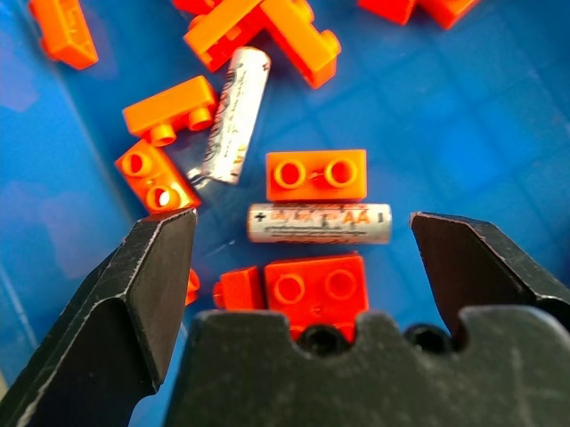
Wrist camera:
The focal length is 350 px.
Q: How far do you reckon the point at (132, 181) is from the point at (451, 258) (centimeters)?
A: Around 10.4 cm.
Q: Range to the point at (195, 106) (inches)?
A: Around 4.7 in.
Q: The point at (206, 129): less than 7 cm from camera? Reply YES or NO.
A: NO.
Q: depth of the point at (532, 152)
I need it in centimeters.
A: Around 11.9 cm.
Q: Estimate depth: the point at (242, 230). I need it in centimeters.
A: Around 12.9 cm.
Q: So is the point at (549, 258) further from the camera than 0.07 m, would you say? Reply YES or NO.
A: YES.
